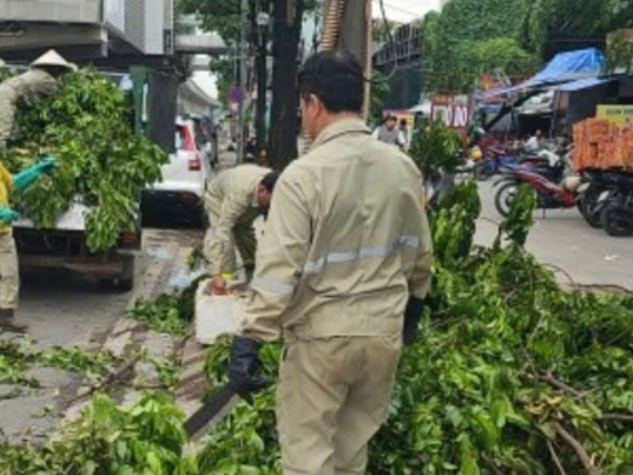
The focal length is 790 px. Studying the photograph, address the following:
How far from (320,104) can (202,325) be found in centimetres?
299

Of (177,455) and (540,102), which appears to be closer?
(177,455)

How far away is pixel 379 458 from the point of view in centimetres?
348

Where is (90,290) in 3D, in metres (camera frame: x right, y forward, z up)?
(-2.17, 7.56, -0.50)

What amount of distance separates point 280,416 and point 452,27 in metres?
33.0

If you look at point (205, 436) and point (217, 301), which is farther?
point (217, 301)

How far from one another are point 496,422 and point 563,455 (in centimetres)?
35

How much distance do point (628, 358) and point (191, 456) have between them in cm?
246

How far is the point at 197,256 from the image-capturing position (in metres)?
6.86

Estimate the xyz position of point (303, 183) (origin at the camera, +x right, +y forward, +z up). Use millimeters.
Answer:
(-45, 2636, 180)

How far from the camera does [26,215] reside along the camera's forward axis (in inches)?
259

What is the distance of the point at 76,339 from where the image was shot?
6.05 meters

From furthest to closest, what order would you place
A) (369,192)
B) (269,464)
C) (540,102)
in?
1. (540,102)
2. (269,464)
3. (369,192)

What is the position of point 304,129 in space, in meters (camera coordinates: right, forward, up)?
(-0.04, 2.88, 0.40)

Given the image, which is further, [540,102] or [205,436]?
[540,102]

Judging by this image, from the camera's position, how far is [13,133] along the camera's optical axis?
7.16m

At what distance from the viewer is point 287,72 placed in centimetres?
1291

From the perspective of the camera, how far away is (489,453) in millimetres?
3434

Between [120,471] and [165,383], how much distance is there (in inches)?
66.9

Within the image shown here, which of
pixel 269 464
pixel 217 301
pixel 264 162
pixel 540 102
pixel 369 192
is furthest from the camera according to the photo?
pixel 540 102

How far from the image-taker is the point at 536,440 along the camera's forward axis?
3.57 meters

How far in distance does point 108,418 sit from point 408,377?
1399 mm

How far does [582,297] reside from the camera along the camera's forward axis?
17.3 ft
